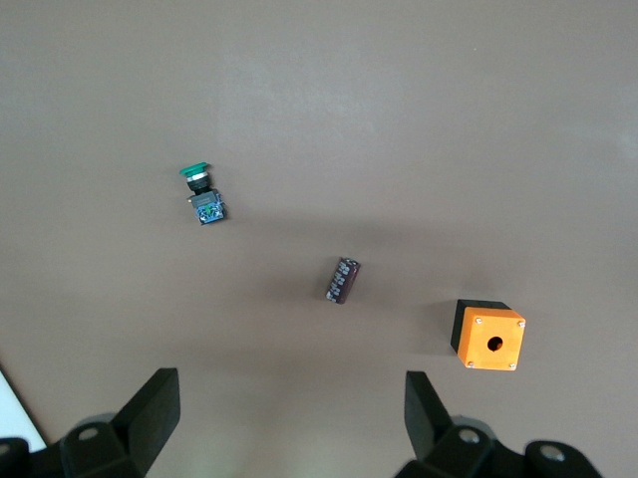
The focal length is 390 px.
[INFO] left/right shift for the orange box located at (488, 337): Right 0.240 m
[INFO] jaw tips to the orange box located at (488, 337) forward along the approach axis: 0.341 m
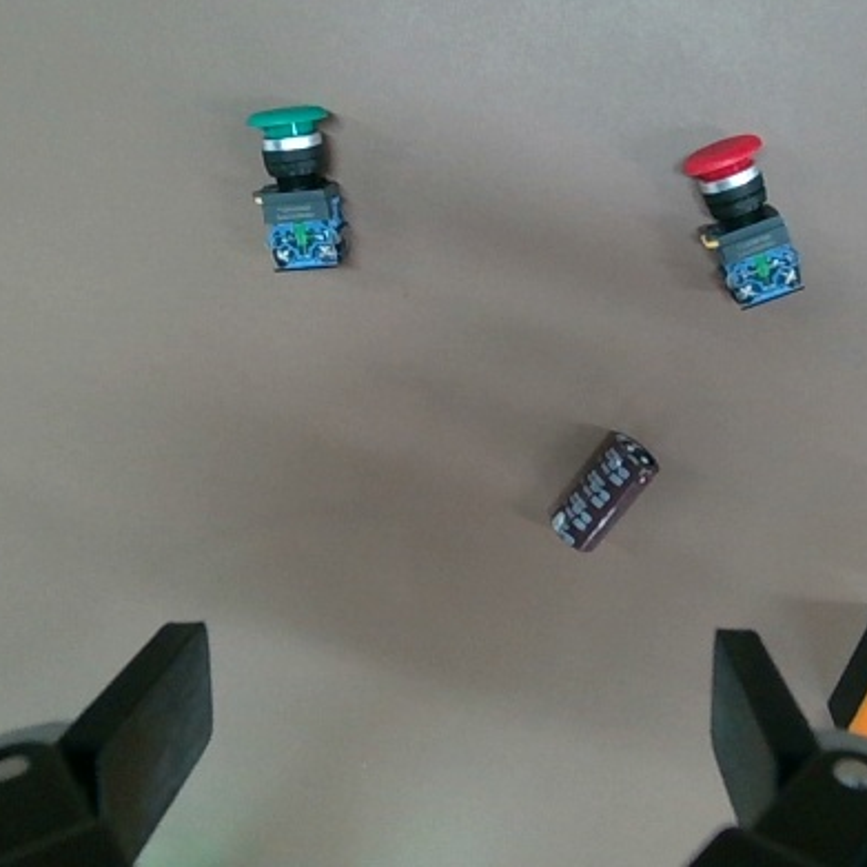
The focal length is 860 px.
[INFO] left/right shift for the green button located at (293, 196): Left 0.100 m
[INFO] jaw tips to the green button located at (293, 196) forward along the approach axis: 0.269 m
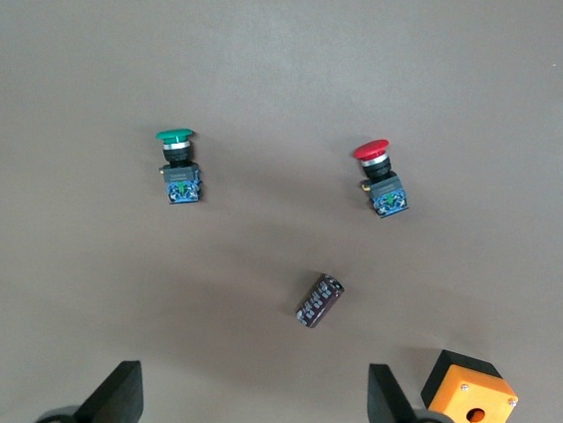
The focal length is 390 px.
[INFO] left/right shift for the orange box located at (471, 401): Right 0.229 m
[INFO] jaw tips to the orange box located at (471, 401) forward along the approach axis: 0.258 m
